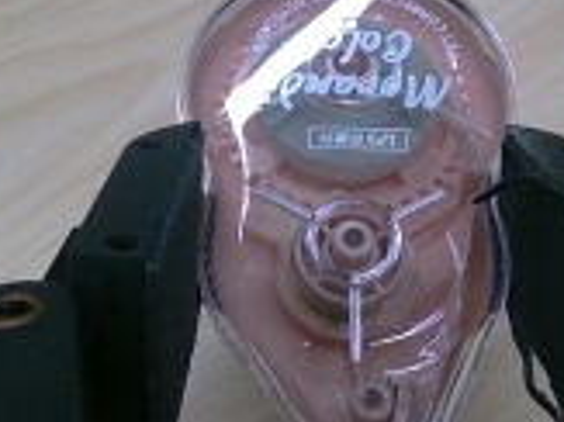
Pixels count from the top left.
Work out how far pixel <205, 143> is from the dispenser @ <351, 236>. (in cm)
In the real scene, pixel <205, 143> and the dispenser @ <351, 236> are separated by 2.4 cm, point to point.
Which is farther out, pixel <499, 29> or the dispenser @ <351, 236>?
Of pixel <499, 29> and the dispenser @ <351, 236>, the more distant from the viewpoint is pixel <499, 29>.
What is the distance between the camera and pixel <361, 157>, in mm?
The z-distance from the camera to pixel <361, 157> is 92 mm.
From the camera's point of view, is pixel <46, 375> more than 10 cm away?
no
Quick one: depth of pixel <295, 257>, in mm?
The camera sees pixel <295, 257> at a depth of 88 mm.
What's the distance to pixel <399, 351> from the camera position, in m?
From the viewpoint of this photo, pixel <399, 351> is 0.085 m away.
